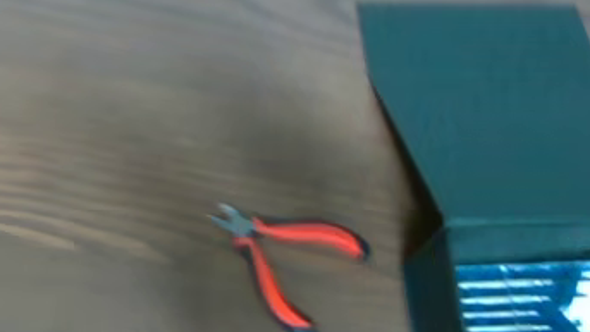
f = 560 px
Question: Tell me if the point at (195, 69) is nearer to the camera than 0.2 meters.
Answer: no

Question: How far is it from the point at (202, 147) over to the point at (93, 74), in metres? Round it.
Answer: 0.11 meters

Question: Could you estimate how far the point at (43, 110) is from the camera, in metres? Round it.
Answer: 0.40 meters

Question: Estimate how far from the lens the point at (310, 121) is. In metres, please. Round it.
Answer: 0.43 meters

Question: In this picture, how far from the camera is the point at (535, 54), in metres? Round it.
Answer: 0.49 meters

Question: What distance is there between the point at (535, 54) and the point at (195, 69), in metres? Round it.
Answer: 0.29 meters

